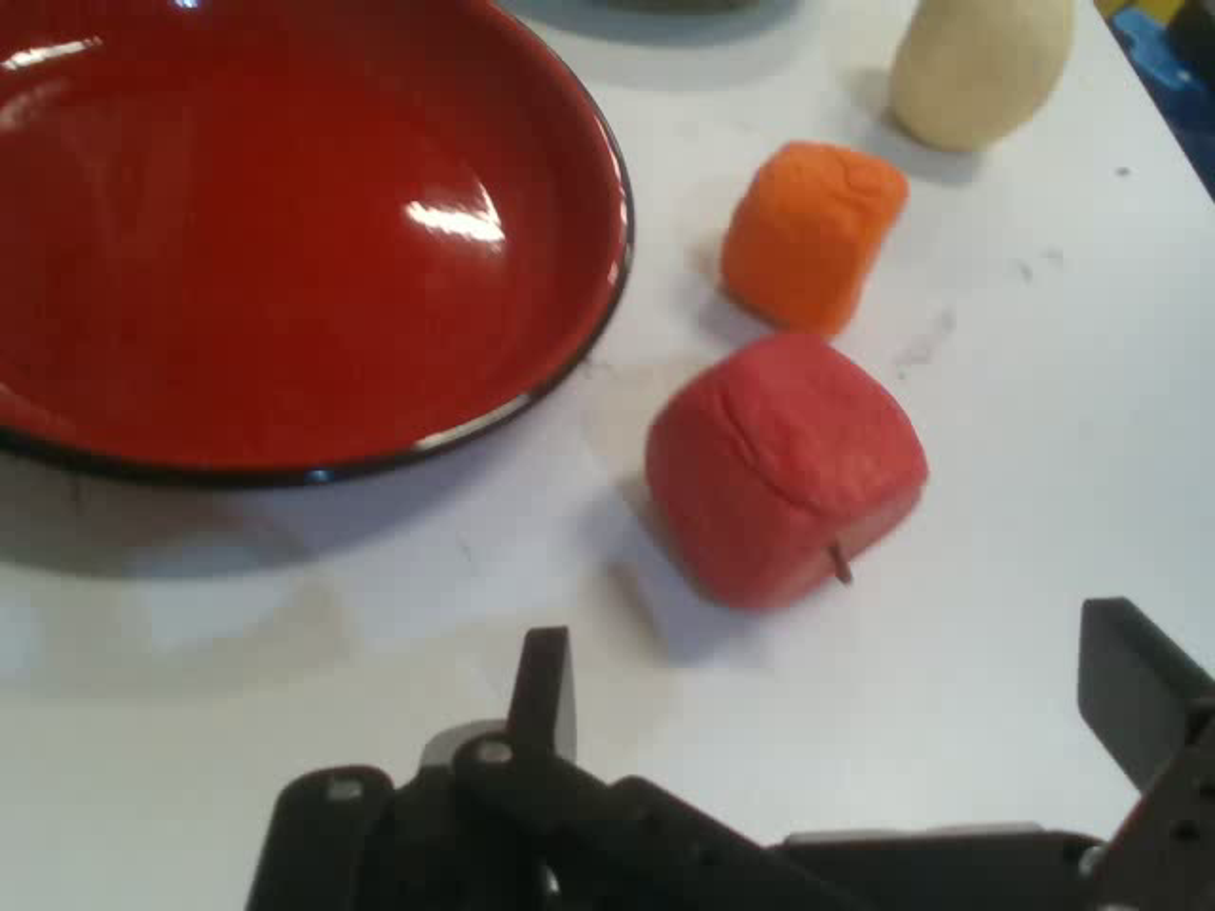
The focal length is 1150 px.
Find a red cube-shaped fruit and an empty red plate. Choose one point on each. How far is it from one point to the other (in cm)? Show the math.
Red cube-shaped fruit: pixel (788, 469), depth ~ 29.5 cm
Empty red plate: pixel (287, 228), depth ~ 36.7 cm
Gap across the image ~ 16.7 cm
Depth gap = 36.7 - 29.5 = 7.2 cm
Straight-line distance = sqrt(gap across the image**2 + depth gap**2) = sqrt(16.7**2 + 7.2**2) = 18.2 cm
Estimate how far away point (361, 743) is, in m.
0.283
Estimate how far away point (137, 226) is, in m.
0.352
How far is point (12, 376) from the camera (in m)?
0.312
